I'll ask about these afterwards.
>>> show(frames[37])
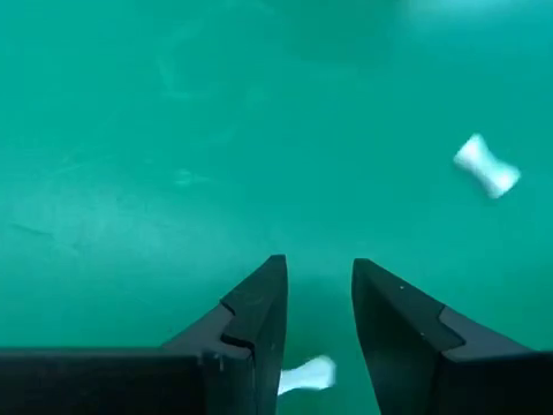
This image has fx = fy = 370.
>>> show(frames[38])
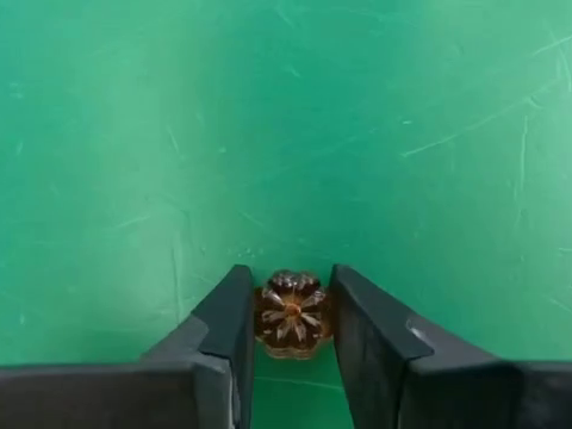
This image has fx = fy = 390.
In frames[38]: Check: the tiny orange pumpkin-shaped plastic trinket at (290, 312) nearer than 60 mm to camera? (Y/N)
N

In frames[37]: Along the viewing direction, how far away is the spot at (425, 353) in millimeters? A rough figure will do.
61 mm

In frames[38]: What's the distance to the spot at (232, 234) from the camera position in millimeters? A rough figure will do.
88 mm

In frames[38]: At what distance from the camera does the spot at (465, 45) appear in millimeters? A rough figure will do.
96 mm

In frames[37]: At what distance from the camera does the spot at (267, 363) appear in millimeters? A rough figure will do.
73 mm

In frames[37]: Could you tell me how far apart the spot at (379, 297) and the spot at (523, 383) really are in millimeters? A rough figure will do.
42 mm

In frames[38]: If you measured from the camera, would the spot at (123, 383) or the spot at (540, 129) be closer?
the spot at (123, 383)

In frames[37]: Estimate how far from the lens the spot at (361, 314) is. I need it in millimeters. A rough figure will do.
94 mm

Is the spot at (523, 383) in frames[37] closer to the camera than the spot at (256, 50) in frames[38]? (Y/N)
Y

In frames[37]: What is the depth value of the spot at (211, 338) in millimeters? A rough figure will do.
61 mm

